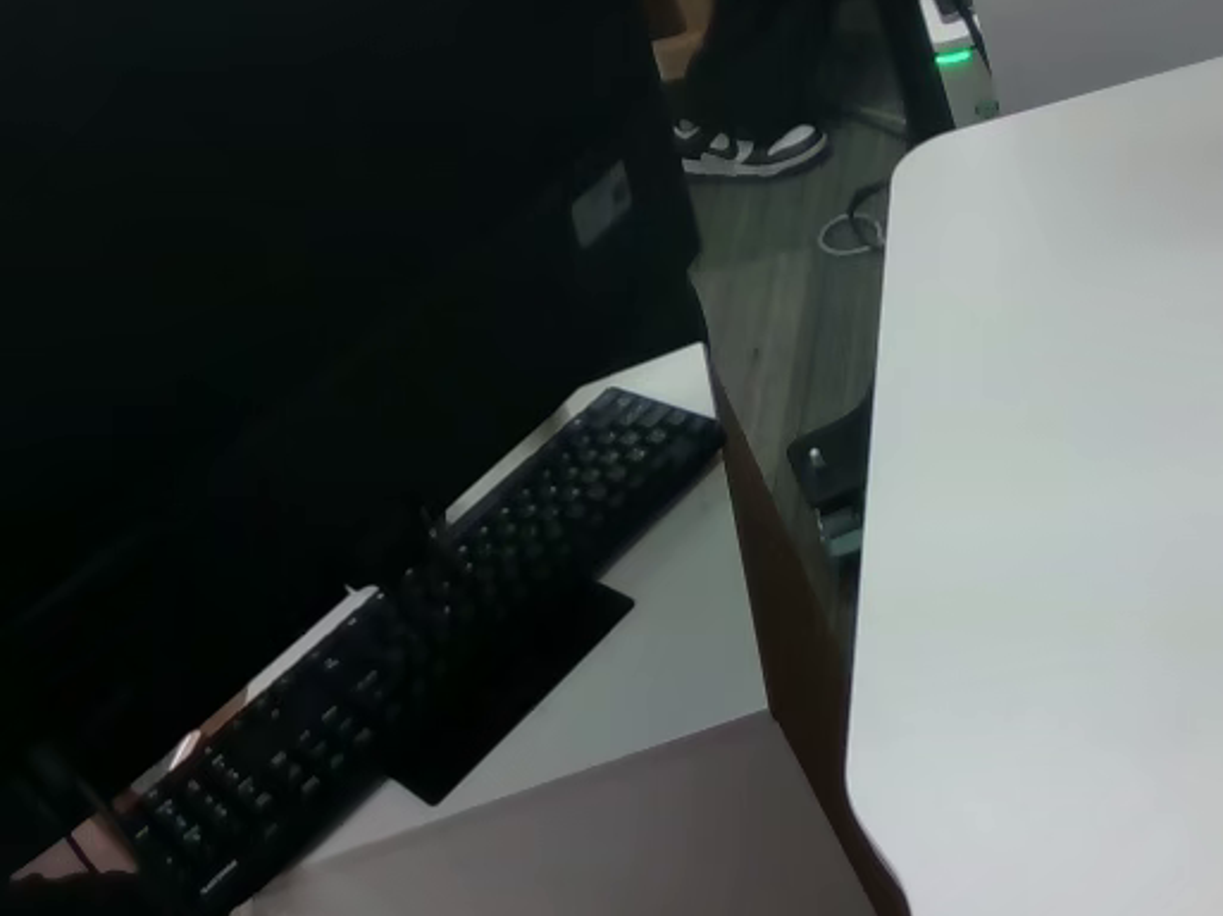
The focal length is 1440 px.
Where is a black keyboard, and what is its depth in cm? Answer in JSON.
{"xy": [494, 614], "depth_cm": 84.5}
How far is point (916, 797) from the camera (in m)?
0.439
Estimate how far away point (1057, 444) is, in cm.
52.3
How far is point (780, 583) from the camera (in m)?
0.975
